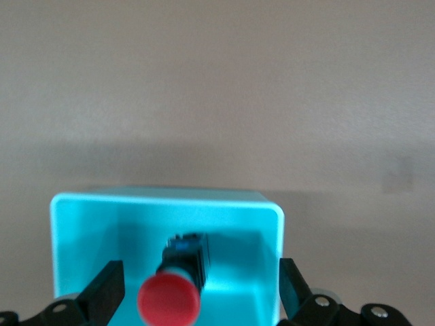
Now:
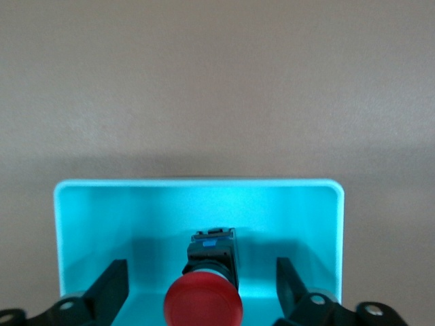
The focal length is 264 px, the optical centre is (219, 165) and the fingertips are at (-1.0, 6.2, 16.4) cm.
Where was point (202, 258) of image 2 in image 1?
[173, 260]
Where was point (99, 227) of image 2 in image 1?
[89, 229]
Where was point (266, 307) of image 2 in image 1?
[230, 300]
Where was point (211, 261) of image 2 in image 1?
[179, 263]
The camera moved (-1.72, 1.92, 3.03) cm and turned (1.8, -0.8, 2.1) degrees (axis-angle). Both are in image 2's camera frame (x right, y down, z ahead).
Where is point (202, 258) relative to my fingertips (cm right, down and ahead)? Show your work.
In image 1: (173, 260)
Lens distortion: small
Without the rotation = (173, 260) rotated by (-1.8, 0.8, -2.1) degrees = (180, 271)
Shift in x = 180 - 202 = -22 px
Pixels from centre = 180 - 219 = -39 px
Depth = (focal length * move right - pixels from centre * move ahead) / shift = (264 * (-1.72) - (-39) * 3.03) / (-22) = (-454.08 - (-118.17)) / (-22) = -335.91 / (-22) = 15.3 cm
Right of the camera = (x - centre x) * depth / focal length = (202 - 219) * 15.3 / 264 = -1.0 cm
Down from the camera = (y - centre y) * depth / focal length = (258 - 165) * 15.3 / 264 = 5.4 cm
Offset = (right, down, depth) - fingertips = (-1.0, 5.4, 15.3) - (-1.0, 6.2, 16.4) = (0.0, -0.8, -1.1) cm
Between the fingers? yes
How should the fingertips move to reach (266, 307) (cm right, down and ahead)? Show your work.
In image 1: (230, 300)
Lens distortion: small
Without the rotation = (230, 300) rotated by (-1.8, 0.8, -2.1) degrees = (239, 310)
Shift in x = 239 - 266 = -27 px
Pixels from centre = 239 - 219 = 20 px
Depth = (focal length * move right - pixels from centre * move ahead) / shift = (264 * (-1.72) - 20 * 3.03) / (-27) = (-454.08 - 60.6) / (-27) = -514.68 / (-27) = 19.1 cm
Right of the camera = (x - centre x) * depth / focal length = (266 - 219) * 19.1 / 264 = 3.4 cm
Down from the camera = (y - centre y) * depth / focal length = (307 - 165) * 19.1 / 264 = 10.3 cm
Offset = (right, down, depth) - fingertips = (3.4, 10.3, 19.1) - (-1.0, 6.2, 16.4) = (4.4, 4.1, 2.7) cm
Between the fingers? no
